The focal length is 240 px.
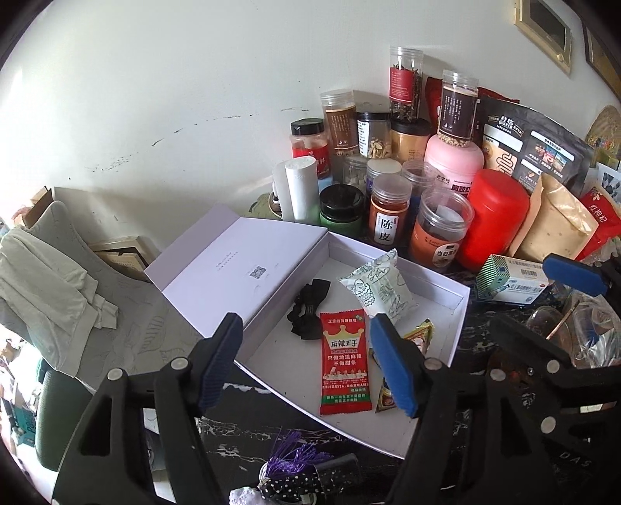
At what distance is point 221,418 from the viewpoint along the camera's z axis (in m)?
0.23

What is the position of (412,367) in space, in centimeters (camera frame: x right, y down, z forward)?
(3.9, 4.3, 7.5)

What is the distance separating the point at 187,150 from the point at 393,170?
0.43m

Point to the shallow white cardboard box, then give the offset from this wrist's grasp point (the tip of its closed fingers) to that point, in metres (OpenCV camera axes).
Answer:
(450, 307), offset (0.209, 0.048, 0.165)

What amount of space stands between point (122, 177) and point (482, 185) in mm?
797

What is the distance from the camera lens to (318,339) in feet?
0.97

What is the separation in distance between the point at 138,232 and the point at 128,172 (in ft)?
0.75

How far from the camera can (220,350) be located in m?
0.08

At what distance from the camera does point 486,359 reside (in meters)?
0.24

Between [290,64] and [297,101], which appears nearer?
[290,64]

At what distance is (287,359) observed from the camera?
0.28m

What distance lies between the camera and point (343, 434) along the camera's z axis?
170mm

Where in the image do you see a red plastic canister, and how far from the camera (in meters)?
(493,222), 0.260 meters

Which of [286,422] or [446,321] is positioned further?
[446,321]

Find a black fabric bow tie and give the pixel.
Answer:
(309,311)

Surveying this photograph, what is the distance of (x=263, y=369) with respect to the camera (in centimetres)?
27.3

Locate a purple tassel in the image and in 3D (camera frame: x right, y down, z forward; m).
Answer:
(291, 455), at (-0.017, 0.222, 0.188)

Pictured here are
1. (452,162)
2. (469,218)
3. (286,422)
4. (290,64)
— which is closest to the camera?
(286,422)

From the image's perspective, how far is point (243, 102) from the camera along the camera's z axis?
0.39 metres

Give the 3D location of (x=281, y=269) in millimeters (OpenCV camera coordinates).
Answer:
(-34, 24, 312)

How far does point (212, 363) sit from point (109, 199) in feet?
2.51
